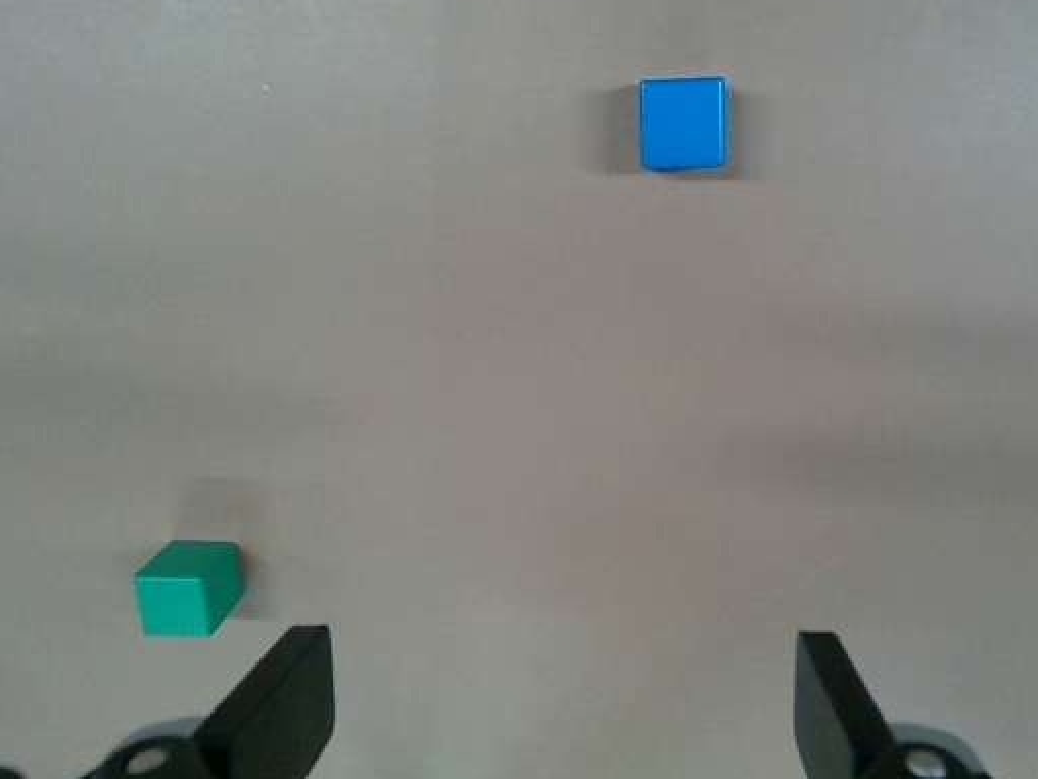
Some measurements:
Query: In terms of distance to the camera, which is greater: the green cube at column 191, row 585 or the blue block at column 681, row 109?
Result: green cube
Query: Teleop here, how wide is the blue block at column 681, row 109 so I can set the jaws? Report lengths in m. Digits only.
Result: 0.049
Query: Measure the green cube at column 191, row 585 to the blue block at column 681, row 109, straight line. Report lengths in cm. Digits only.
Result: 45.9
